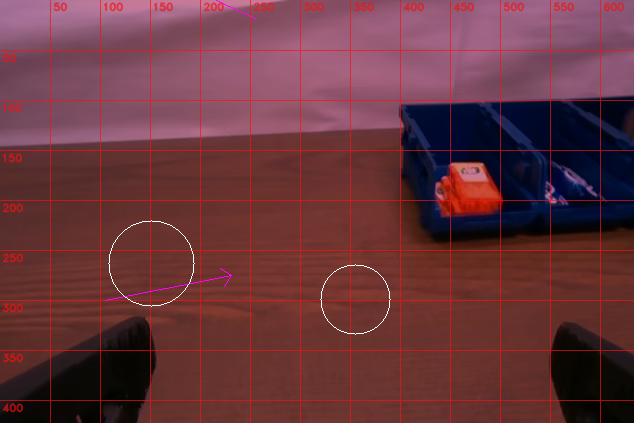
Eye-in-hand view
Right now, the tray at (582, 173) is 42.9 cm from the gripper tips.
